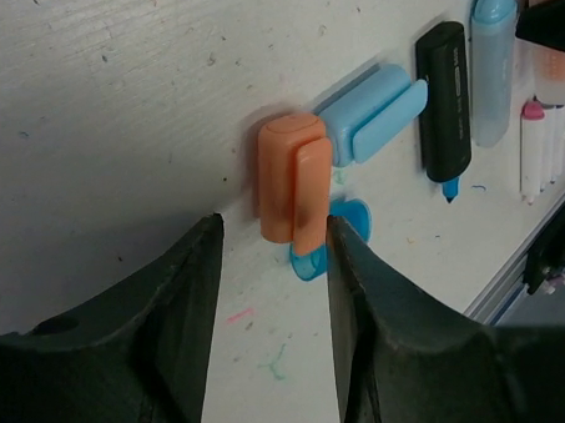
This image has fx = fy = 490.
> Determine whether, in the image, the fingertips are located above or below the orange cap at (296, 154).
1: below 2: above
1
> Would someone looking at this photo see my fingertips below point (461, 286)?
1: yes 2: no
2
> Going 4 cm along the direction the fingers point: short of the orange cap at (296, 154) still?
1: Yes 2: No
2
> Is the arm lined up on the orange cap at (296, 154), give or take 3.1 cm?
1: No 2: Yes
2
